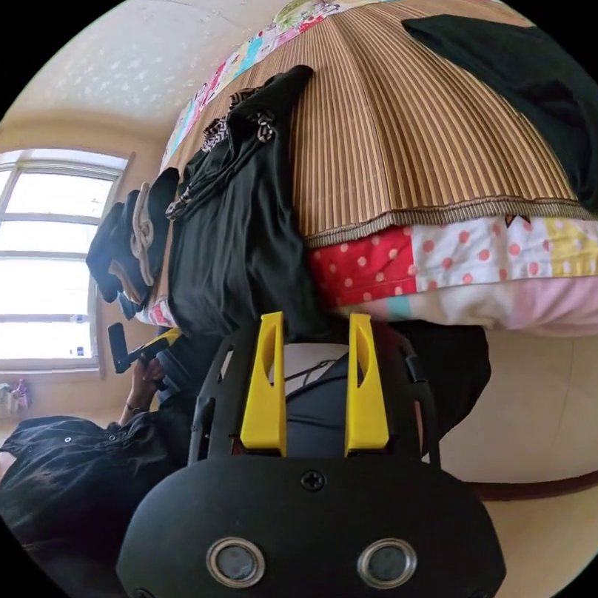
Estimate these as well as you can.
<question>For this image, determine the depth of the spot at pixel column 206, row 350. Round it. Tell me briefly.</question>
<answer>The depth is 23 in.</answer>
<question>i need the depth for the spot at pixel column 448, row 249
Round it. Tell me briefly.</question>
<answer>About 5 in.</answer>
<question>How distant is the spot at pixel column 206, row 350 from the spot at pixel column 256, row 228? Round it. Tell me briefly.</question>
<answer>Approximately 19 in.</answer>
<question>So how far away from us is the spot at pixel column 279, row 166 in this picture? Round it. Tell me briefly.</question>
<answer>I'd say 9 in.</answer>
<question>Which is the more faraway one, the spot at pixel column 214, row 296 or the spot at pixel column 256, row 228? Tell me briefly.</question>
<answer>The spot at pixel column 214, row 296 is deeper.</answer>
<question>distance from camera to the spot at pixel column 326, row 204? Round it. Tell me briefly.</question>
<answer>7 in.</answer>
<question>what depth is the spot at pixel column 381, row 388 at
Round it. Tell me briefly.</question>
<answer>It's roughly 3 in from the lens.</answer>
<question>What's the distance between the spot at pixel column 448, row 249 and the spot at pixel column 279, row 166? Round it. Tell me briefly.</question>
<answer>Roughly 8 in.</answer>
